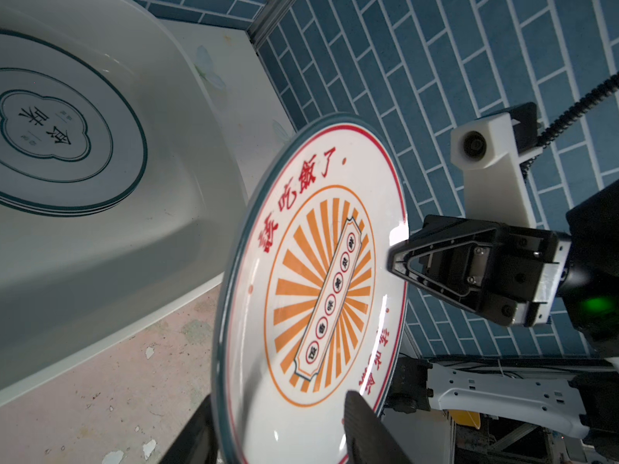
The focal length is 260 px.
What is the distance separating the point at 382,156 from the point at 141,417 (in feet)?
1.107

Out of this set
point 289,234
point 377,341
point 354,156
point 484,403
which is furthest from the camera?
point 484,403

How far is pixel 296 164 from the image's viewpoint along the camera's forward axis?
3.71 inches

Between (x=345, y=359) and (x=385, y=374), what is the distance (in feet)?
0.192

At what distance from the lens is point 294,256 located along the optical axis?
11.0 centimetres

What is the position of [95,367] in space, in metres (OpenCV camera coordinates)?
(-0.223, 0.131, 0.237)

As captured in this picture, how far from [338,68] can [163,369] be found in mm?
674

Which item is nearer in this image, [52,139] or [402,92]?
[52,139]

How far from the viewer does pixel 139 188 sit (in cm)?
32.0

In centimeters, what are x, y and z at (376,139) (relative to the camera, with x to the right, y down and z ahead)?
(3.5, -4.5, 14.9)

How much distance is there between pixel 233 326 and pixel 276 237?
34mm

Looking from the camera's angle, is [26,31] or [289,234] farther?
[26,31]

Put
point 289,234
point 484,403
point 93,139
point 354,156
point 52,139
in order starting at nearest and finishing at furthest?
point 289,234
point 354,156
point 52,139
point 93,139
point 484,403

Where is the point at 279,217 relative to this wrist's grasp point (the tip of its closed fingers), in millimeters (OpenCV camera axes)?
(0, -63, 4)

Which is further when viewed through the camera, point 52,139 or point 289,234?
point 52,139

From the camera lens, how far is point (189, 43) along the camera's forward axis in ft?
1.557

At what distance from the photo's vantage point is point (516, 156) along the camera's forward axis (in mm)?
203

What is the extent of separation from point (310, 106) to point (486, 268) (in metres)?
0.626

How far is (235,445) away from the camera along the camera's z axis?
70 mm

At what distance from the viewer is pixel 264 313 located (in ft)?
0.305

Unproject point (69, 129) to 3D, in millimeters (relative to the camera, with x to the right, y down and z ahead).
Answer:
(-269, -107, 270)

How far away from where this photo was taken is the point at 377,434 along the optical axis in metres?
0.069

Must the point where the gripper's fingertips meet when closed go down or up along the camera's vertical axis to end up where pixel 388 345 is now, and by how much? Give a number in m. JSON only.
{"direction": "down", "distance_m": 0.024}

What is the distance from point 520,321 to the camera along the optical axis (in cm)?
19.5

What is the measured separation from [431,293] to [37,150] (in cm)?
39.3

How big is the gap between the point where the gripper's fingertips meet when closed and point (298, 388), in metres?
0.034

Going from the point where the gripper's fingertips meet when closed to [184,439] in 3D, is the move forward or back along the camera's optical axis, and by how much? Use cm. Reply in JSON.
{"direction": "back", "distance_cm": 2.6}
